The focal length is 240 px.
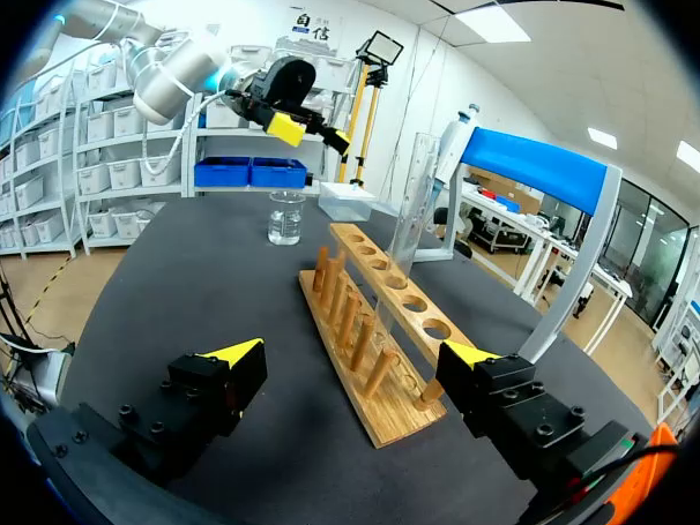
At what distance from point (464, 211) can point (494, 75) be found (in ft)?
7.456

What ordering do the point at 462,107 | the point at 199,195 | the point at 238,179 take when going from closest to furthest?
1. the point at 238,179
2. the point at 199,195
3. the point at 462,107

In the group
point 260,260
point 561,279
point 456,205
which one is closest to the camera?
point 260,260

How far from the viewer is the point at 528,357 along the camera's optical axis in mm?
200

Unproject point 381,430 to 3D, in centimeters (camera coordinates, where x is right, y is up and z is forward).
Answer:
(2.3, -12.7, 15.0)

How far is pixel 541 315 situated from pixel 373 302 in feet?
1.080

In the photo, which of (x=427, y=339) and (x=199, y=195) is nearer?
(x=427, y=339)

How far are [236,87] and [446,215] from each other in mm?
1802

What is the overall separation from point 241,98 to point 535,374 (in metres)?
0.570

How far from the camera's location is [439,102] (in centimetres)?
236.4

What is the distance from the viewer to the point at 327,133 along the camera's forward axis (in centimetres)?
31.7

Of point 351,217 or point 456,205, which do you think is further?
point 351,217

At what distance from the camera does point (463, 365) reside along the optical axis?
3.03 inches

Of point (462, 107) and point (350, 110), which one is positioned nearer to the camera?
point (350, 110)

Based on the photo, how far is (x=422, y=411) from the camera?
16.9 centimetres

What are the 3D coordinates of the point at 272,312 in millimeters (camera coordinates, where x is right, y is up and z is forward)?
(-90, -58, 269)

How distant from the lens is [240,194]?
65.9 cm

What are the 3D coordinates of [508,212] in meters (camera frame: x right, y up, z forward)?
(1.263, 0.391, 1.615)

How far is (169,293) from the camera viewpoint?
0.248 metres

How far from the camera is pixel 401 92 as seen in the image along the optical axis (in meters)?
2.145

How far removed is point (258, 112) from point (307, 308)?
251mm

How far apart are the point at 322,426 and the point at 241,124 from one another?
185.6 centimetres

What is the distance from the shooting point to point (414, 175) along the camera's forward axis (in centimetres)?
16.5
